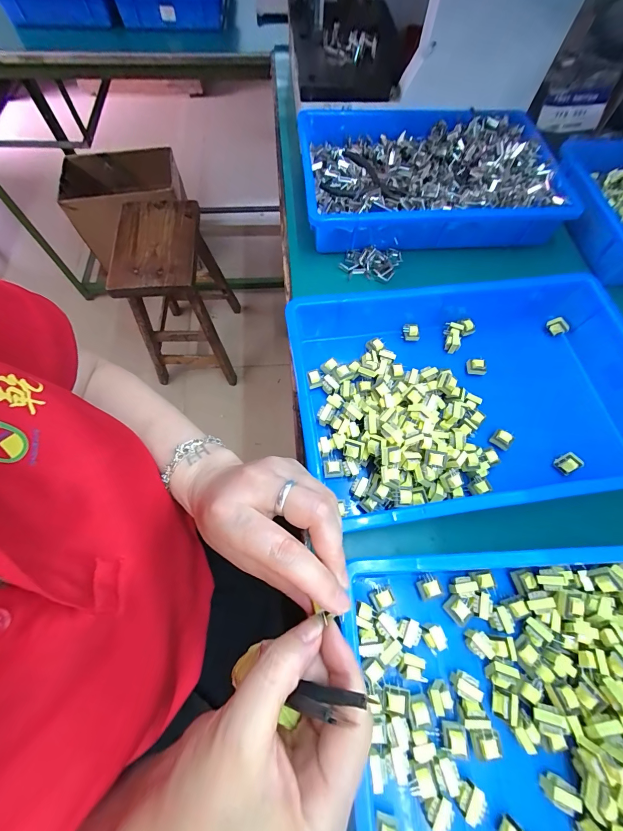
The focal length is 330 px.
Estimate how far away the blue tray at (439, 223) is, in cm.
49.8
